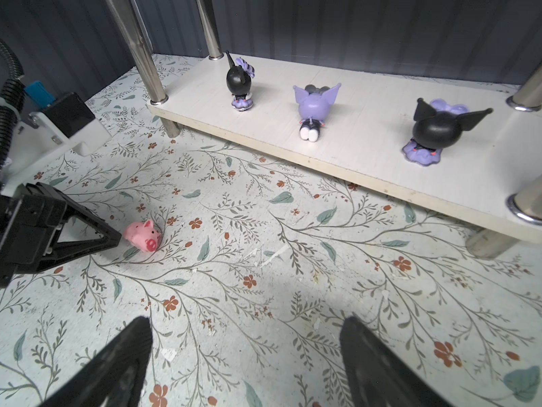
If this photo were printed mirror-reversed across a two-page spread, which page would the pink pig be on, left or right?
right
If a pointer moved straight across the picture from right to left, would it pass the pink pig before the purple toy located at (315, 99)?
no
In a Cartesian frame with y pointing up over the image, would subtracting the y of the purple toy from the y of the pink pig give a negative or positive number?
negative
